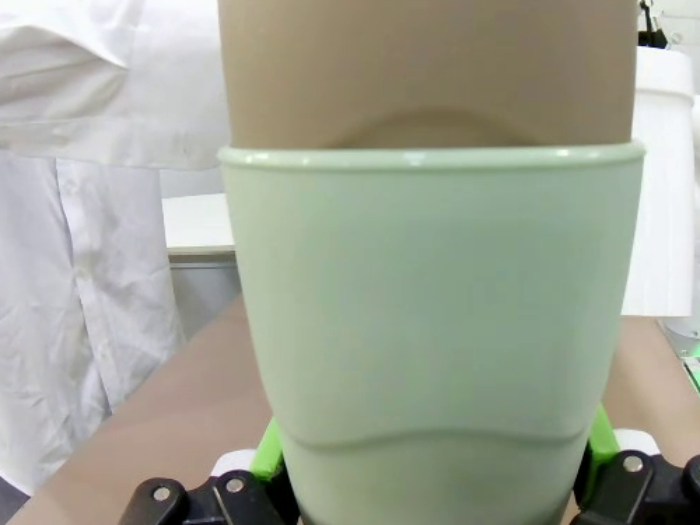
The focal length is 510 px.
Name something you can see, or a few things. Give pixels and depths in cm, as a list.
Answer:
- taupe cup [427,27]: 5.8 cm

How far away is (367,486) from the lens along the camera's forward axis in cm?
8.5

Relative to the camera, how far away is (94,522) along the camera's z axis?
0.347 metres

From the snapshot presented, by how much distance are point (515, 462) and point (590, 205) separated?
4.6 cm

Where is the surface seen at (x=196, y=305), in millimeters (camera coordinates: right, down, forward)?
(-672, 192, 2158)

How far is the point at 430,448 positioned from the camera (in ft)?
0.257

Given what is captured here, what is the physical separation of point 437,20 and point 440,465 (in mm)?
68

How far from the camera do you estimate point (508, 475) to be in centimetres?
8.1

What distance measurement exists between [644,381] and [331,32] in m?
0.501

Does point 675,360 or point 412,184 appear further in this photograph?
point 675,360

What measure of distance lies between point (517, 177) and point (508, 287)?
0.015 meters

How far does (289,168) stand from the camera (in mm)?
66

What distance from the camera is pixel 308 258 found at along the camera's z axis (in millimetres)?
71

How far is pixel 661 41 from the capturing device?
5.154 feet

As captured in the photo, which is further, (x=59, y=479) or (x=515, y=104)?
(x=59, y=479)

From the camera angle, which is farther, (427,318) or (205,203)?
(205,203)

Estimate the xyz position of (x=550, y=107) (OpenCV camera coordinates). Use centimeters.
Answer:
(2.6, -2.0, 6.1)

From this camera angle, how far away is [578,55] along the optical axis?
0.059 m
